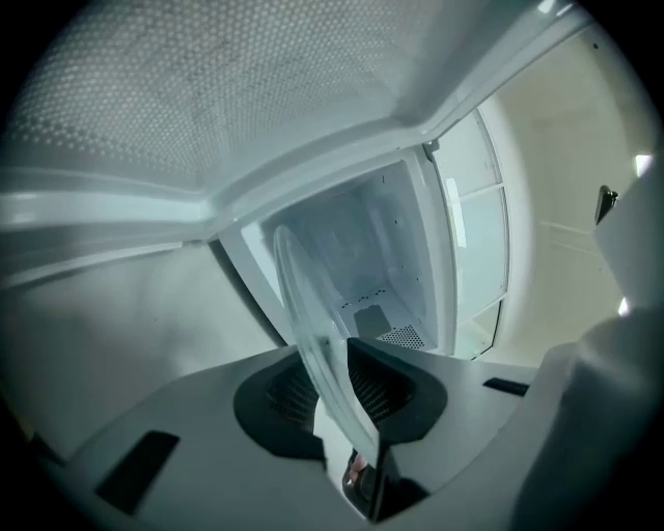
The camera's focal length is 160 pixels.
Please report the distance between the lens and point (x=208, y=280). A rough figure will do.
Depth: 14 centimetres.

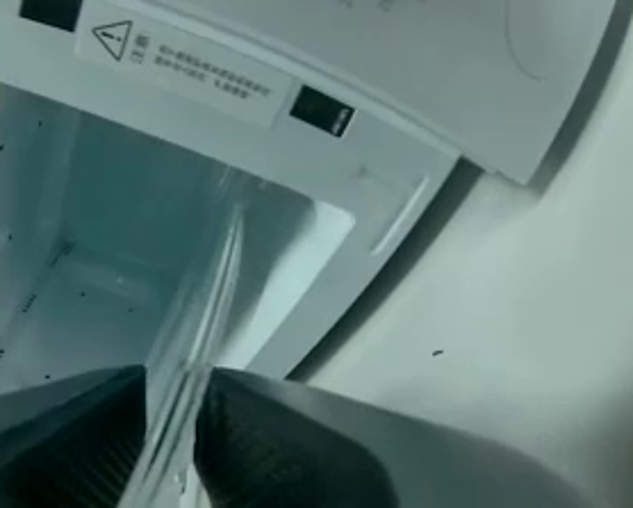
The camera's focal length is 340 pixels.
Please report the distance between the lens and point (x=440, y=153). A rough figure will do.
Depth: 15 centimetres.

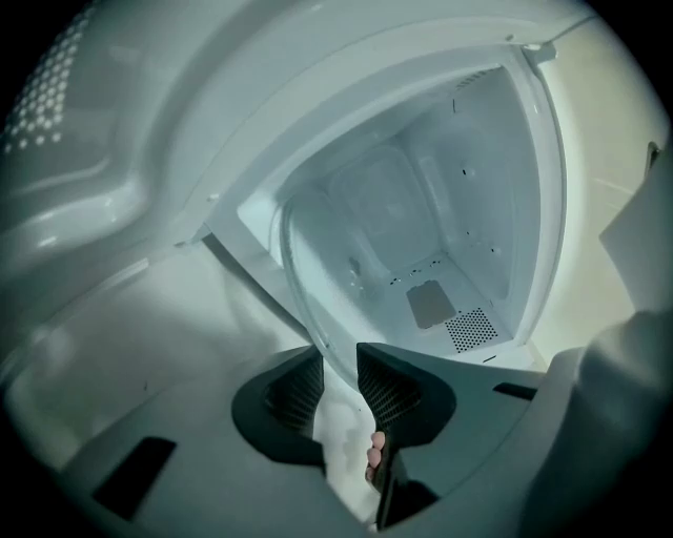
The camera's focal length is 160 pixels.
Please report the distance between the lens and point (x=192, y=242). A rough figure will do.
Depth: 9 centimetres.

